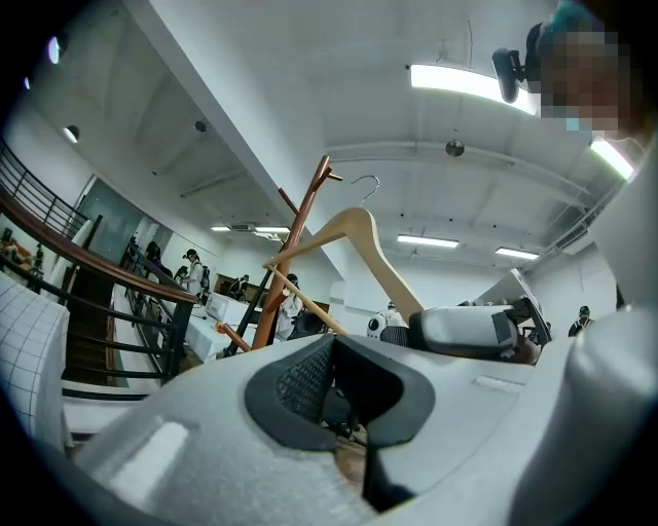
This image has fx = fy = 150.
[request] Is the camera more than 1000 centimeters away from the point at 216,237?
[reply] no
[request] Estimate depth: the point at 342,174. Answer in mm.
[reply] 2547 millimeters
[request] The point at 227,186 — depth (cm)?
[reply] 333.8 centimeters
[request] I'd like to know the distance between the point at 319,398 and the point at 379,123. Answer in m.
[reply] 2.554 meters
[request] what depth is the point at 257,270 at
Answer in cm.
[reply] 501.4 centimeters
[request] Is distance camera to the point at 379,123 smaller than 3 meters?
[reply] yes
